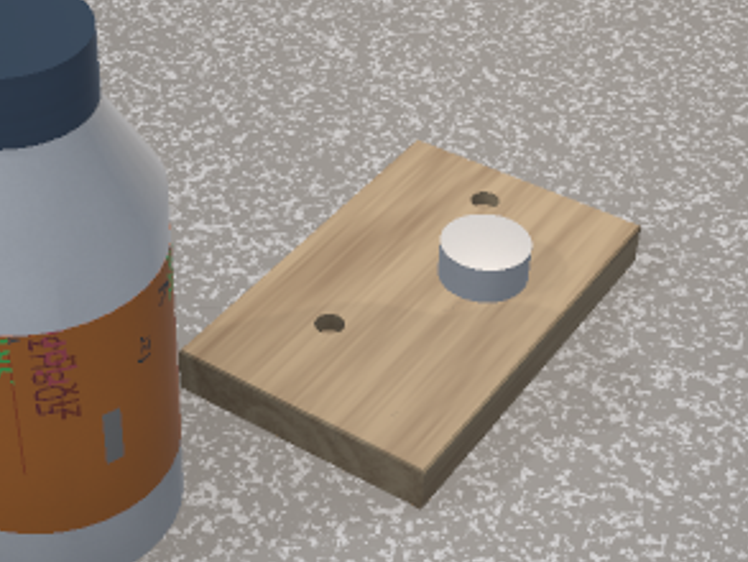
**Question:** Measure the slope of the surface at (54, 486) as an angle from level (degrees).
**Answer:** 90

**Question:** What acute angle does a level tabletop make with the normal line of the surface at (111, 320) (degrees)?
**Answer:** 1

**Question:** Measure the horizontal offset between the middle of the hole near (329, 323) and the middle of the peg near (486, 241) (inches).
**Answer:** 1.5

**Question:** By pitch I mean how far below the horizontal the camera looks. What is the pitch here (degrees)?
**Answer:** 40

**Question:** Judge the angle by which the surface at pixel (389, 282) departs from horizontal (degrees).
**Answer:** 0

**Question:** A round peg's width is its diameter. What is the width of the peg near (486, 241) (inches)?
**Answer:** 0.8

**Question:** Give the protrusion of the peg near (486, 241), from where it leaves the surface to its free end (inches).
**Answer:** 0.4

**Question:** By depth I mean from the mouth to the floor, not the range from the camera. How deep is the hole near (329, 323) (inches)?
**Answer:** 0.2

